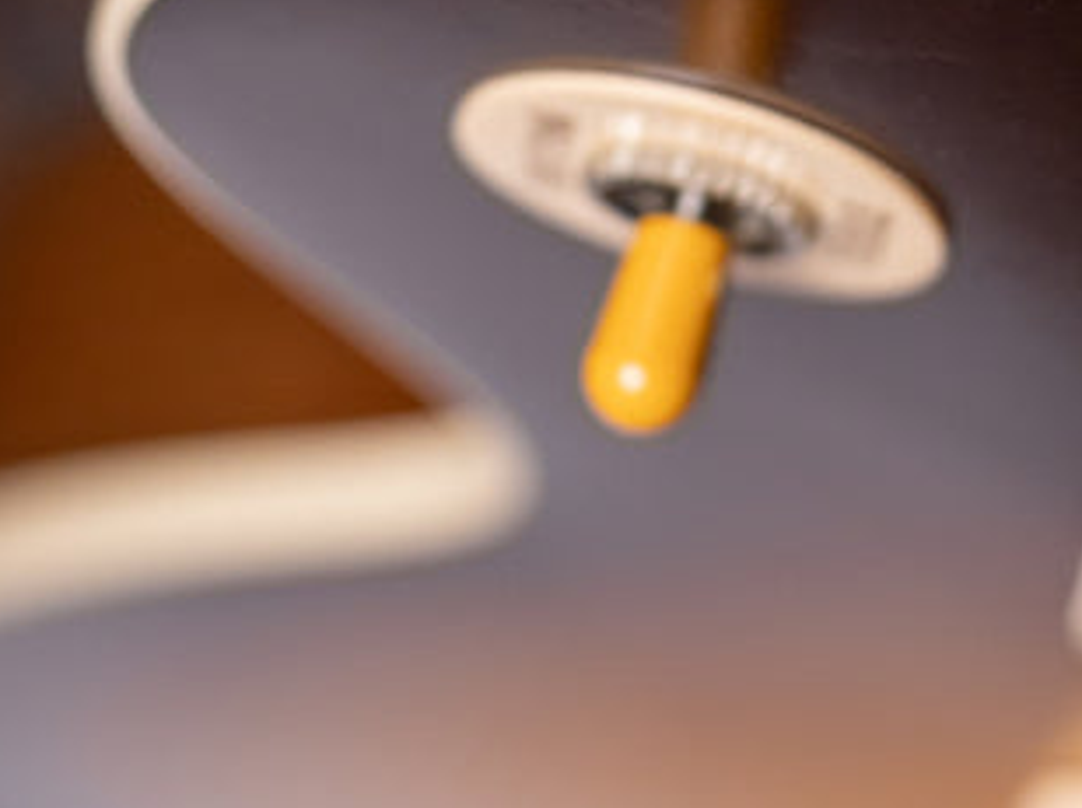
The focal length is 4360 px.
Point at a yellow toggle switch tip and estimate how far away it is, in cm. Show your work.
Pixel: (656, 327)
Edge pixels: (621, 431), (691, 222)
Size in pixels = √((691 - 621)² + (431 - 222)²) = 220 px
True size ≈ 1.5 cm
Depth = focal length × true size / size in pixels = 4360 × 1.5 / 220 = 29.7 cm
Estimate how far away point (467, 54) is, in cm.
29.4
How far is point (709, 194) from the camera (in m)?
0.296
